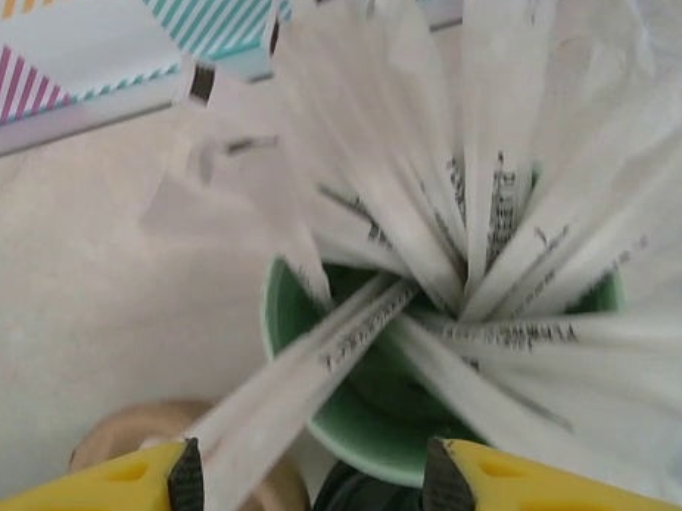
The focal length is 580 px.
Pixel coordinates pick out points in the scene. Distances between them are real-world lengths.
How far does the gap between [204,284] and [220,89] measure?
224 mm

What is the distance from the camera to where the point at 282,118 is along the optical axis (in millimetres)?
144

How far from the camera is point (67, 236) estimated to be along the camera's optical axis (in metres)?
0.361

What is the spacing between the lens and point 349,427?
8.06 inches

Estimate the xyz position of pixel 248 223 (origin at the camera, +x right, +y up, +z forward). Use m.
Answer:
(-0.023, 0.008, 0.144)

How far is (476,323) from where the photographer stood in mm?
216

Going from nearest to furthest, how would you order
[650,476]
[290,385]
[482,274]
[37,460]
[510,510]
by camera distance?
[510,510]
[650,476]
[290,385]
[482,274]
[37,460]

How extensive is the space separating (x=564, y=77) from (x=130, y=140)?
26.9 centimetres

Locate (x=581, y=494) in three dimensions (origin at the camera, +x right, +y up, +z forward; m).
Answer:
(0.029, -0.029, 0.072)

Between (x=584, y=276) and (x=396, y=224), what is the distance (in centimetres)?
5.6

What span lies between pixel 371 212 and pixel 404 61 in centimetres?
5.7

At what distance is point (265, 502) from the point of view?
0.765 ft

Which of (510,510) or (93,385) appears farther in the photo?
(93,385)

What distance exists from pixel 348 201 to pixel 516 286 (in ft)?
0.200

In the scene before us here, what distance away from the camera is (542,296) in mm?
183

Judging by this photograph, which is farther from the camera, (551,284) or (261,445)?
(551,284)

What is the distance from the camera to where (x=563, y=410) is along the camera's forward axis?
0.150 m

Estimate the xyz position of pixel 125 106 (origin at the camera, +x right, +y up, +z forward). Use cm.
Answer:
(-14.6, 10.1, 38.3)

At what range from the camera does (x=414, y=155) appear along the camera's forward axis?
166 mm

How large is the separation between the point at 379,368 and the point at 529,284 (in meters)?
0.132

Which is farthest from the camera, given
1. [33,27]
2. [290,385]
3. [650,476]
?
[33,27]

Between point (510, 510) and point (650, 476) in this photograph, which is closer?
point (510, 510)

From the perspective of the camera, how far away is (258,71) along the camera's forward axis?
375mm
